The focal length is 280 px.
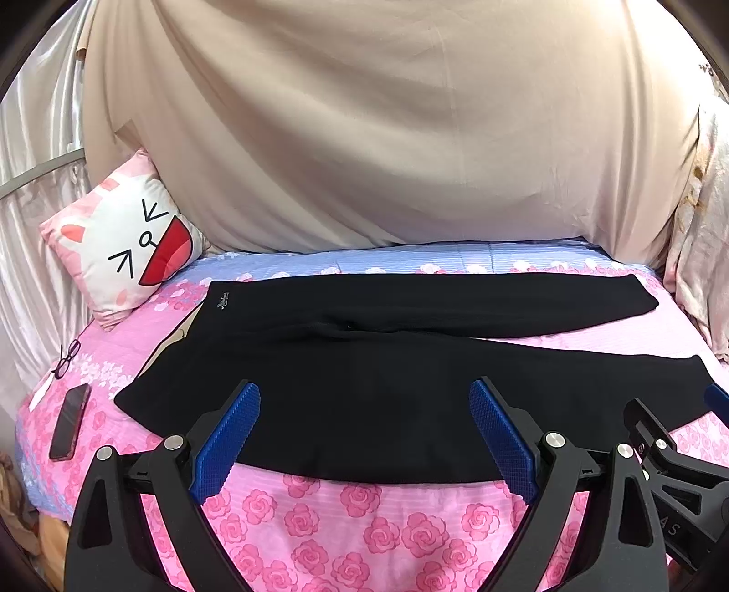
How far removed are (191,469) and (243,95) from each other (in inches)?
21.11

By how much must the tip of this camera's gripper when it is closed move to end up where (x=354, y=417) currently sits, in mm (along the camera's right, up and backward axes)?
(-9, -76, -138)

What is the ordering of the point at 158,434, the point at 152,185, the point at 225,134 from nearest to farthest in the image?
1. the point at 158,434
2. the point at 225,134
3. the point at 152,185

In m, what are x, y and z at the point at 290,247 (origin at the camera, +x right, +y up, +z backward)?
(-0.168, 0.135, -0.622)

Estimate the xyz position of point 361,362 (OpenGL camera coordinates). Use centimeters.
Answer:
(-0.2, -6.4, -32.0)

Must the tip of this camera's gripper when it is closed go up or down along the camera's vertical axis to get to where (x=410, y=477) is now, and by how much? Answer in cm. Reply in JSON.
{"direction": "down", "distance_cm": 11.5}

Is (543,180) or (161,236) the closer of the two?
(543,180)

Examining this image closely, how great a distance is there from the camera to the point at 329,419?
0.882 feet

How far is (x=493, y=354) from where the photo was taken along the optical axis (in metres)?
0.308

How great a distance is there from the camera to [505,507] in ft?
0.567

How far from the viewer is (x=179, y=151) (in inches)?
18.27

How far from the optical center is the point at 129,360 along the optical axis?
363 mm

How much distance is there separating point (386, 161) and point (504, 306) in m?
0.285

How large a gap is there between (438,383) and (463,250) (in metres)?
0.354

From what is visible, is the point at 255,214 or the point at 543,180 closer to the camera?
the point at 543,180

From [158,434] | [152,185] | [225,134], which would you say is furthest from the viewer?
[152,185]

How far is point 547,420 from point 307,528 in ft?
0.827

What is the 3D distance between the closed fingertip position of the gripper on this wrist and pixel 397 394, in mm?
168

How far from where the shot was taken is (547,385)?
0.263 m

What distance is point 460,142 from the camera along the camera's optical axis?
0.376 metres

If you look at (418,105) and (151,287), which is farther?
(151,287)

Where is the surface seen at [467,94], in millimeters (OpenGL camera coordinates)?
(161, 328, -323)

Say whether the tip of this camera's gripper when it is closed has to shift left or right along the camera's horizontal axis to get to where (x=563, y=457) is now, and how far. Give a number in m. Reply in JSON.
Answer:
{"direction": "right", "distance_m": 0.058}

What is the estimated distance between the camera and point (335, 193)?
0.492m

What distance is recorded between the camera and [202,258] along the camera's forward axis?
0.679m

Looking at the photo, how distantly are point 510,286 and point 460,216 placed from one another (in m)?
0.181

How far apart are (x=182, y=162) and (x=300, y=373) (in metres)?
0.554
